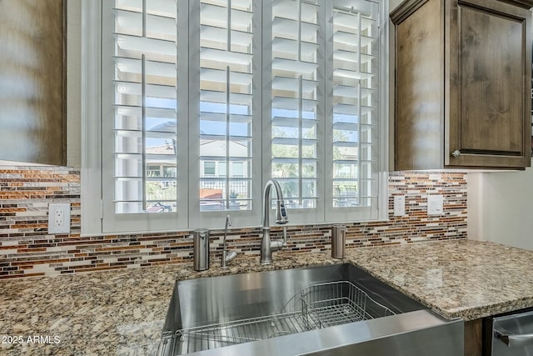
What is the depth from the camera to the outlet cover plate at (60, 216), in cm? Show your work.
Edges: (59, 202), (59, 234)
Real size parallel to the image plane ≈ 13.1 cm
Size in pixels = 234 − 202 = 32 px
Focal length ≈ 260 px
Distance = focal length × real size / size in pixels = 260 × 13.1 / 32 = 106.4 cm
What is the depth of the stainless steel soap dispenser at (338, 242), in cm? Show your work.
Edges: (338, 225), (338, 259)
Real size parallel to the image plane ≈ 16.9 cm
Size in pixels = 259 − 225 = 34 px
Distance = focal length × real size / size in pixels = 260 × 16.9 / 34 = 129.2 cm
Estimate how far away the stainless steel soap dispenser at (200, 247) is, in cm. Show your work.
Edges: (201, 229), (201, 271)
Real size parallel to the image plane ≈ 18.0 cm
Size in pixels = 271 − 229 = 42 px
Distance = focal length × real size / size in pixels = 260 × 18.0 / 42 = 111.4 cm
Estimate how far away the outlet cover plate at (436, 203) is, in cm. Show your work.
Edges: (435, 194), (435, 215)
Real size parallel to the image plane ≈ 13.1 cm
Size in pixels = 215 − 194 = 21 px
Distance = focal length × real size / size in pixels = 260 × 13.1 / 21 = 162.2 cm
